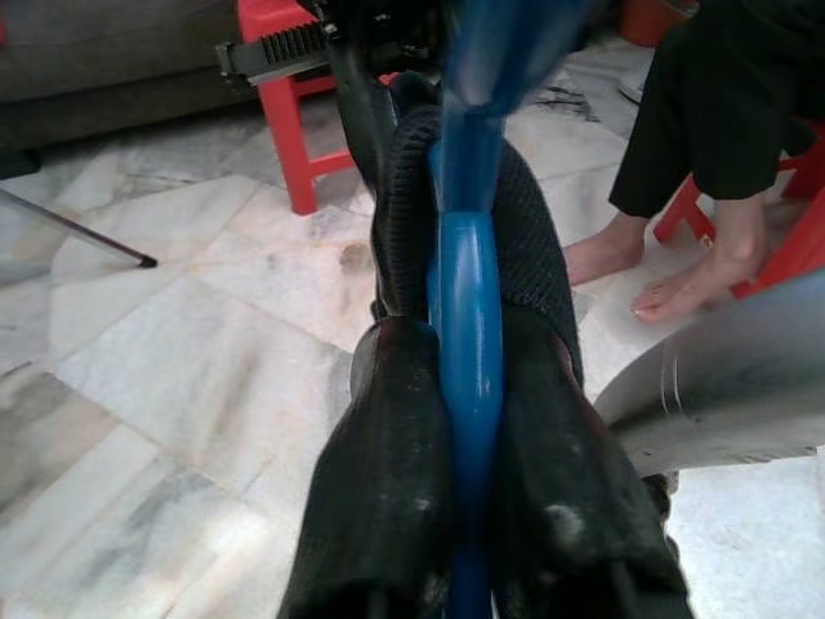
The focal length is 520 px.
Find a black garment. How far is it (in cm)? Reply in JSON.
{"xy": [735, 71], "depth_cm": 62.6}
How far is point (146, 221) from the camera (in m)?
1.220
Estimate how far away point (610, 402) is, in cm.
41.9
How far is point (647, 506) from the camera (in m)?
0.062
